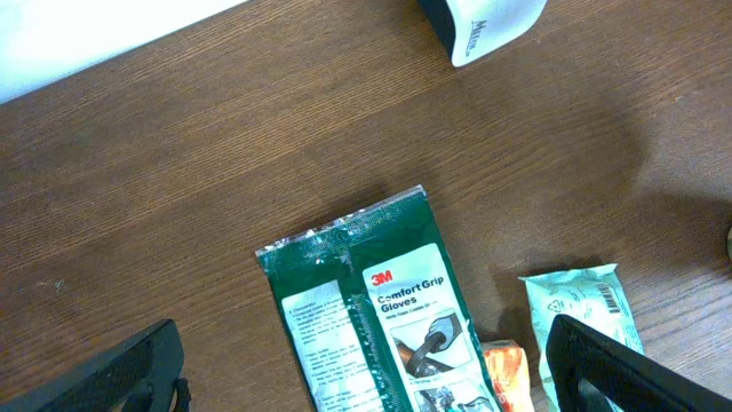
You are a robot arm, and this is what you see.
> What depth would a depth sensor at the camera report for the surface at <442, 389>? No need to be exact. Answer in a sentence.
The picture puts the surface at <442, 389> at a depth of 26 cm.
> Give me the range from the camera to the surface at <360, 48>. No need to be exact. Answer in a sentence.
In this image, the depth of the surface at <360, 48> is roughly 33 cm.
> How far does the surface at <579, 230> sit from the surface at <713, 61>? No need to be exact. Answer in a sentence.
The straight-line distance between the surface at <713, 61> and the surface at <579, 230> is 20 cm.
